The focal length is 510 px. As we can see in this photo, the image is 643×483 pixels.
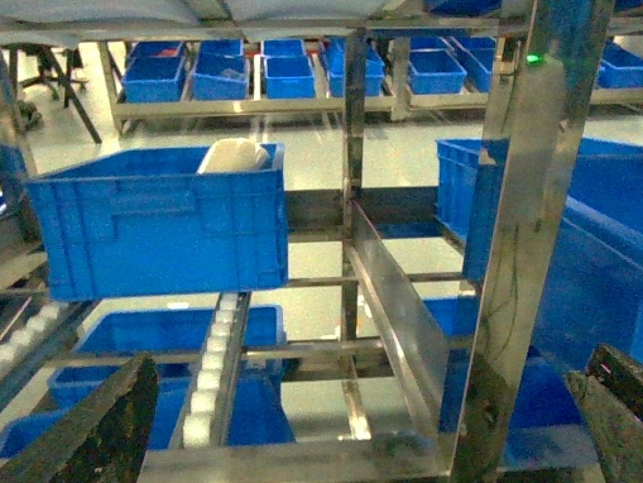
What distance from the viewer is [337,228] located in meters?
1.074

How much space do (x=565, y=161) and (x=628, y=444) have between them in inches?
8.05

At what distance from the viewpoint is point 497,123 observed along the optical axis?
0.266m

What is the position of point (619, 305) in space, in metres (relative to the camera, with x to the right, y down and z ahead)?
(0.215, 0.046, 0.362)

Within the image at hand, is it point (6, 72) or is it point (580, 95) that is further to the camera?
point (6, 72)

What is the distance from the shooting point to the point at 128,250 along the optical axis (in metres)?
0.648

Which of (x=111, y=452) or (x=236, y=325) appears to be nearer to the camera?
(x=111, y=452)

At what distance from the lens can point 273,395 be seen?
2.874ft

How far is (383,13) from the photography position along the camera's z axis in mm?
671

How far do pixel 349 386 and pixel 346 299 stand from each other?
0.923 feet

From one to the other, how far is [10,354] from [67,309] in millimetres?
137

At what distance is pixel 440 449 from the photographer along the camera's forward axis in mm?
396

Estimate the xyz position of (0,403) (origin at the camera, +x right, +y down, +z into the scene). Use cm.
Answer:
(-32.3, 16.4, 51.2)

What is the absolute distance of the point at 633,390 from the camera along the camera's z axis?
0.085 meters

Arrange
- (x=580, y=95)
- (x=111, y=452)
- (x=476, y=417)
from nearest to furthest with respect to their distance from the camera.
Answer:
(x=111, y=452) → (x=580, y=95) → (x=476, y=417)

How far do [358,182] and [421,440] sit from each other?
687 millimetres

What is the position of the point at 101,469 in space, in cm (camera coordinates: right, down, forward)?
(-3.4, 3.5, 7.7)

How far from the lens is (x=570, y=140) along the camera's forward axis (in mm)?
255

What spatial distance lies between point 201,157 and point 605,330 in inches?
31.37

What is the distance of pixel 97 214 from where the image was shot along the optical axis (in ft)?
2.064

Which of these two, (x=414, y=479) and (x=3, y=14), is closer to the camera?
(x=414, y=479)

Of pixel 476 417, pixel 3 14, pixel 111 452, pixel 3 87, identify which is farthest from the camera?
pixel 3 87
